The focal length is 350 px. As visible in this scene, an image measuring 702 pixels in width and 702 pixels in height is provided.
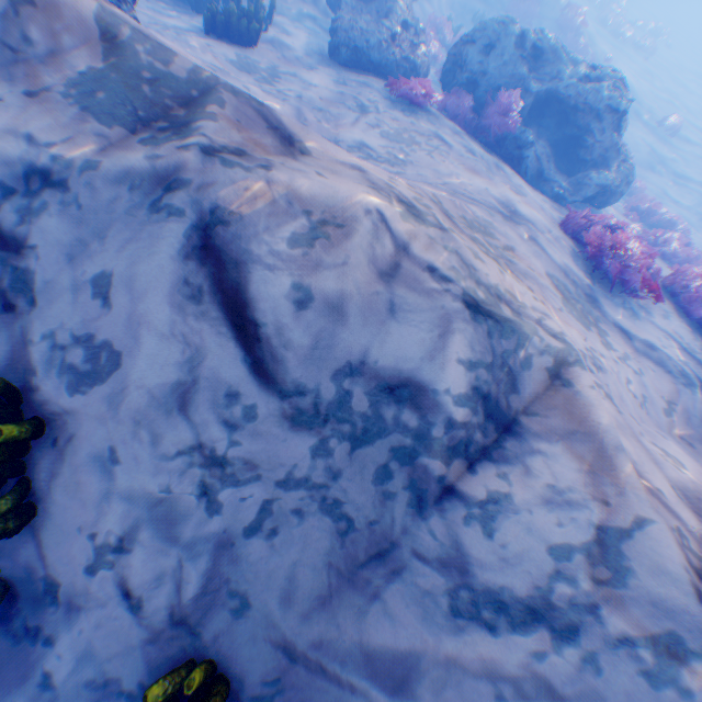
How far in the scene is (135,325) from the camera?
7.63 ft

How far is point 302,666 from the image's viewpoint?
7.16 feet

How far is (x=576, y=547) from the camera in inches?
85.6

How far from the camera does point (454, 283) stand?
264 centimetres

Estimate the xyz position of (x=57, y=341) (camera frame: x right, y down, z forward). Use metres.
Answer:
(-2.06, -0.07, 2.46)

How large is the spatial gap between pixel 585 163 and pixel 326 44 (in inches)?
303

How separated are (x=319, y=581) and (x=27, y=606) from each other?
230 centimetres

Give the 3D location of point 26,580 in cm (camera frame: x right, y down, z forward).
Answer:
(-246, 175, 267)

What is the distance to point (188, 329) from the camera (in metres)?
2.31

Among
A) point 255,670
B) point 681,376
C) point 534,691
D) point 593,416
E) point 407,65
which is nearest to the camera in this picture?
point 534,691

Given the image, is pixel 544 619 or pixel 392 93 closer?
pixel 544 619

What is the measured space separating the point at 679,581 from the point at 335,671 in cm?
208

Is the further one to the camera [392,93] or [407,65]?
[407,65]

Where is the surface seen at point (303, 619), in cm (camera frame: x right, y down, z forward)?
(-30, 171, 224)

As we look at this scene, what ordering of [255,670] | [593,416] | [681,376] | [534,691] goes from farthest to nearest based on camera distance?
[681,376] → [593,416] → [255,670] → [534,691]

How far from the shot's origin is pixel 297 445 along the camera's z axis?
92.2 inches

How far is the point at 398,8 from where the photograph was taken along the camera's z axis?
943 cm

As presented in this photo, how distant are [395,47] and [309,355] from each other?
10319 mm

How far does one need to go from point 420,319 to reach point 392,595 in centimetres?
177

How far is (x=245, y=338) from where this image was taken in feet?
7.66

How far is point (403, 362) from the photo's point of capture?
243 centimetres

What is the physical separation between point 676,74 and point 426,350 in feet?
120

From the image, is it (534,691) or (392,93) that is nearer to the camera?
(534,691)
